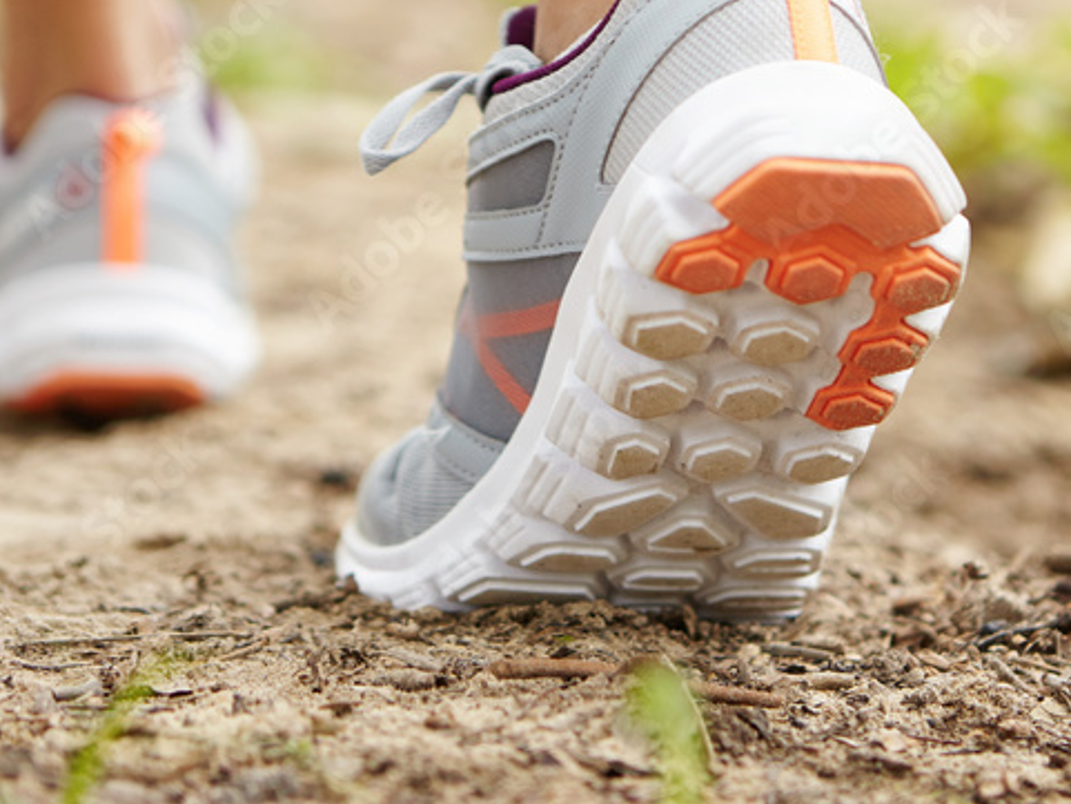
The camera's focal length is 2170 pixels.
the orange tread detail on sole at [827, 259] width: 6.1 cm
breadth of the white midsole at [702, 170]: 8.3 cm
